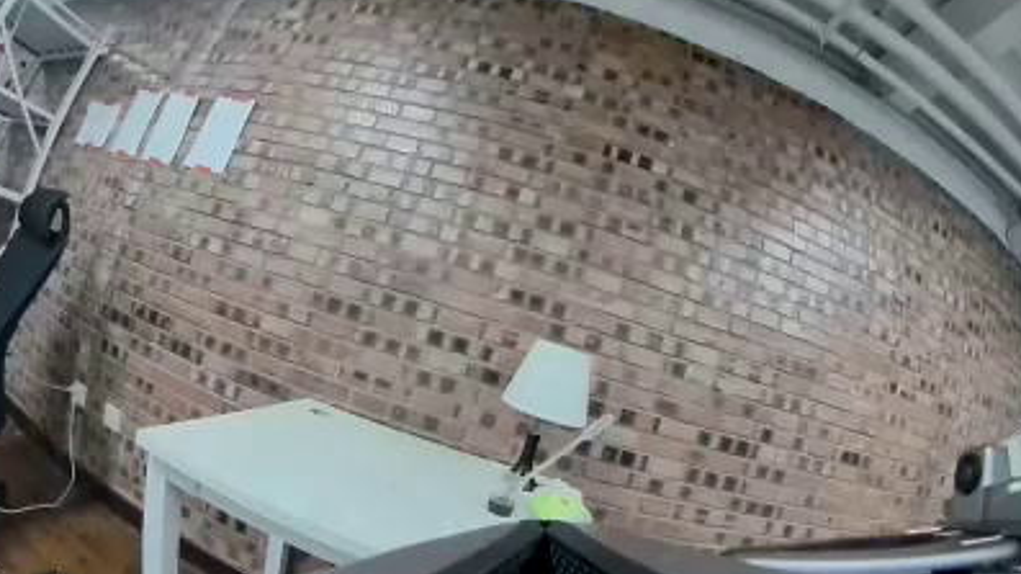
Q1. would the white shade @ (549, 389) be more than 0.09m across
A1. yes

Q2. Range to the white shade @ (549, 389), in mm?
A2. about 864mm

